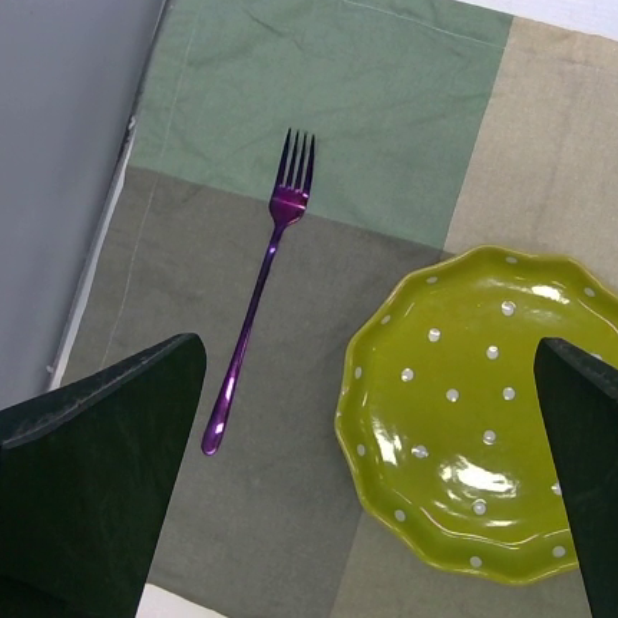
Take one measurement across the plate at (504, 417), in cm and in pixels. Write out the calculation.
Real span ≈ 19.2 cm
Opposite edges: (408, 547), (575, 261)
Span in the image = √((575 − 408)² + (547 − 261)²) = 331 px
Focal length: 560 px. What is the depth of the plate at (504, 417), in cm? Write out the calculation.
Distance from the camera = focal length × real span / span in the image = 560 × 19.2 / 331 = 32.5 cm
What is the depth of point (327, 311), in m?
0.35
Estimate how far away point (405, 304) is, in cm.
33.7
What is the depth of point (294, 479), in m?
0.35
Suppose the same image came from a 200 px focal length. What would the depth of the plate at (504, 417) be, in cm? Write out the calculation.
Distance from the camera = focal length × real span / span in the image = 200 × 19.2 / 331 = 11.6 cm
